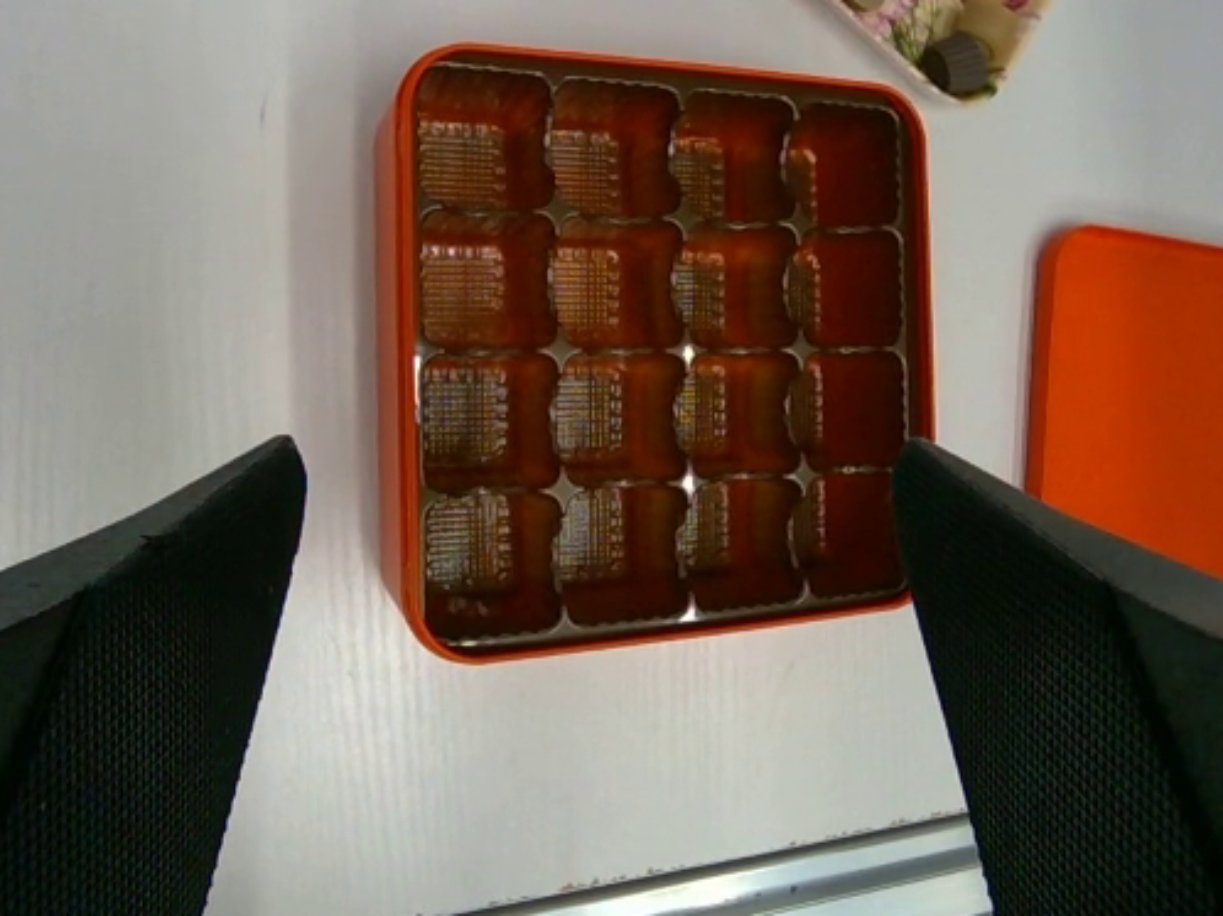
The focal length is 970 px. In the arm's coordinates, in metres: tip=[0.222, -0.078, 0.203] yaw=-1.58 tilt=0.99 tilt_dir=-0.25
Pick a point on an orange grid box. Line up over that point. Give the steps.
Orange grid box: at (654, 349)
Going straight down, the gripper lands at: (417, 444)
Gap right in the image ≈ 0.080 m
Gap up in the image ≈ 0.032 m
Image right, in the arm's axes = (cos(yaw), sin(yaw)) = (cos(-1.58), sin(-1.58)) = (-0.009, -1.000)
Image up, in the arm's axes = (-sin(yaw), cos(yaw)) = (1.000, -0.009)
Move = gap right · image right + gap up · image up = 0.080 · (-0.009, -1.000) + 0.032 · (1.000, -0.009) = (0.031, -0.080) m
New position = tip + move = (0.222, -0.078) + (0.031, -0.080) = (0.253, -0.158) m
Distance to move = √(0.031² + (-0.080)²) = 0.086 m
Lined up already (within 0.02 m)? 0.086 ≥ 0.02, so no
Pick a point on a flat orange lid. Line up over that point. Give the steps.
Flat orange lid: at (1182, 406)
Going straight down, the gripper lands at: (417, 444)
Gap right in the image ≈ 0.354 m
Gap up in the image ≈ 0.012 m
Image right, in the arm's axes = (cos(yaw), sin(yaw)) = (cos(-1.58), sin(-1.58)) = (-0.009, -1.000)
Image up, in the arm's axes = (-sin(yaw), cos(yaw)) = (1.000, -0.009)
Move = gap right · image right + gap up · image up = 0.354 · (-0.009, -1.000) + 0.012 · (1.000, -0.009) = (0.009, -0.354) m
New position = tip + move = (0.222, -0.078) + (0.009, -0.354) = (0.231, -0.432) m
Distance to move = √(0.009² + (-0.354)²) = 0.354 m
Lined up already (within 0.02 m)? 0.354 ≥ 0.02, so no
